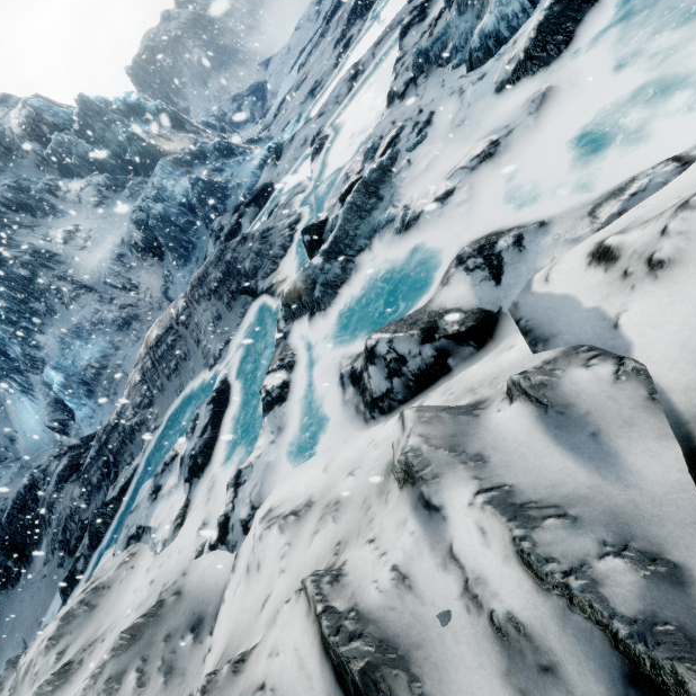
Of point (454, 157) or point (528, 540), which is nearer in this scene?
point (528, 540)

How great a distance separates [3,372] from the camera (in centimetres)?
2885

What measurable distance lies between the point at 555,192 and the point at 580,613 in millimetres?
4355

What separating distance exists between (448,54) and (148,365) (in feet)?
44.6

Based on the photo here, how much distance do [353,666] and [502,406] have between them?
5.95 feet

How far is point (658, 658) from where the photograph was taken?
1271 millimetres

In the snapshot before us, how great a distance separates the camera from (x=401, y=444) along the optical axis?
9.16 feet

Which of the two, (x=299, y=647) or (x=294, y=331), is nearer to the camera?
(x=299, y=647)

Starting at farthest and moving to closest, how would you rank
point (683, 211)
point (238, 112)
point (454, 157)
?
point (238, 112) > point (454, 157) > point (683, 211)

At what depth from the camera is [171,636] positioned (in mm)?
4819

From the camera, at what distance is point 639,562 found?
5.07 feet

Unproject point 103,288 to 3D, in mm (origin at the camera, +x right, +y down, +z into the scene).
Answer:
(-17395, -4212, 25632)

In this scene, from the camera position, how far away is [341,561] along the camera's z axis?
277cm

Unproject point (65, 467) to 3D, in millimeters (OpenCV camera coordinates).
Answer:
(-11332, 4814, 14573)

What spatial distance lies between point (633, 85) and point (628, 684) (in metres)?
5.62

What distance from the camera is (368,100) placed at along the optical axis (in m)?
13.0

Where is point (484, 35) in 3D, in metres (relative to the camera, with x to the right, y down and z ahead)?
(2.50, -5.70, 6.51)

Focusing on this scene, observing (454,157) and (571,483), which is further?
(454,157)

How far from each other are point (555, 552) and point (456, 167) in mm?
5531

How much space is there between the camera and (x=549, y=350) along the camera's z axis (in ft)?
9.81

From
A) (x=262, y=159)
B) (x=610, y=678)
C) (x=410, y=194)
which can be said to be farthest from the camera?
(x=262, y=159)

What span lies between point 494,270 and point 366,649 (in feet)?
11.5

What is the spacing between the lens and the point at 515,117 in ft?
16.9
